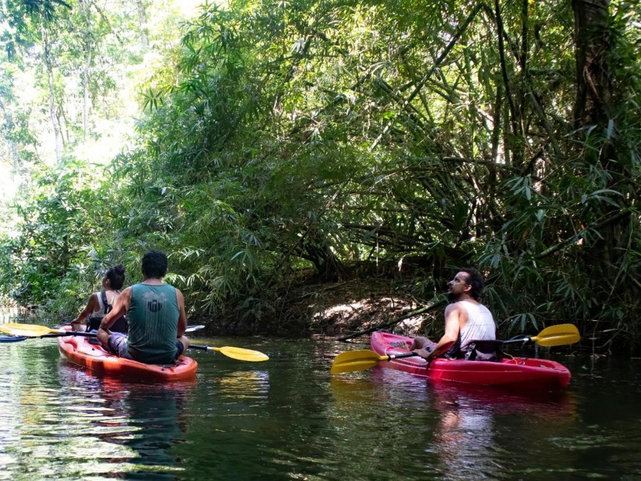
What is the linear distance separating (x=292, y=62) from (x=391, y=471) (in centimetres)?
535

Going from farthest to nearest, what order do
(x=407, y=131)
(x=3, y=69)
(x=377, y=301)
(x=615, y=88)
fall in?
(x=3, y=69) → (x=377, y=301) → (x=407, y=131) → (x=615, y=88)

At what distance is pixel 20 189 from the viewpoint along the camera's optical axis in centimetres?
1917

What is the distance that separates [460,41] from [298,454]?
5.24 meters

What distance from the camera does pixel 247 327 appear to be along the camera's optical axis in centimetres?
972

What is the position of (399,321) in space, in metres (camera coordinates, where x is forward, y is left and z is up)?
(7.31, -0.84, -0.85)

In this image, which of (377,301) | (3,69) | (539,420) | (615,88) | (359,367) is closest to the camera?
(539,420)

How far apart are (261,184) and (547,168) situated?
117 inches

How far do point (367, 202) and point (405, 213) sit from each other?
441 mm

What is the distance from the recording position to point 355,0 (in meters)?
6.56

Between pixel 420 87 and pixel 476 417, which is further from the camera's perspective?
pixel 420 87

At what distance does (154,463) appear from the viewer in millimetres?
2751

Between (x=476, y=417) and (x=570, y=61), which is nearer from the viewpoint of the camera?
(x=476, y=417)

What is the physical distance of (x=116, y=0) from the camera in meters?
18.8

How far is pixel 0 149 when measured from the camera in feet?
84.7

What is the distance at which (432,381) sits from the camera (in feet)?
16.8

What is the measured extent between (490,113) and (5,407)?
5.60 m

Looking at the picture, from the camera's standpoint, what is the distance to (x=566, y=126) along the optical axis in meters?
6.49

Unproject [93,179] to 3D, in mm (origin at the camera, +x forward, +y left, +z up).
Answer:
(13089, 4317, 1157)

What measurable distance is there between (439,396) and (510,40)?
363 cm

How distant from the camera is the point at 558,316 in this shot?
6464 millimetres

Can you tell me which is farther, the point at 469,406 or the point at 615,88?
the point at 615,88

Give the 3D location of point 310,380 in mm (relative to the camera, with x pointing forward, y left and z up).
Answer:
(5125, 71, -1041)
